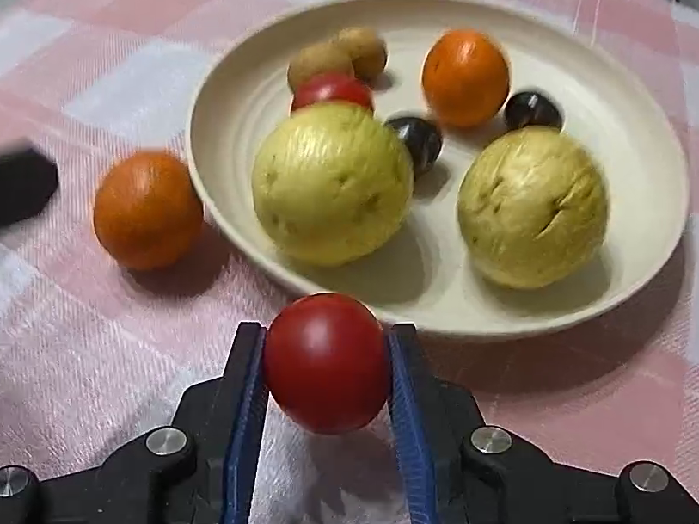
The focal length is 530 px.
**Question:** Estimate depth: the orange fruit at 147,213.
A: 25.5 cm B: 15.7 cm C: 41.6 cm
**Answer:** B

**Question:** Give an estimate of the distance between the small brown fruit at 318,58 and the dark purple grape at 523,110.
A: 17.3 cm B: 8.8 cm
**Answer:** B

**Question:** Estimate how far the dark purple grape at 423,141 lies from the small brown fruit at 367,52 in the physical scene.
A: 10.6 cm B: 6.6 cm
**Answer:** B

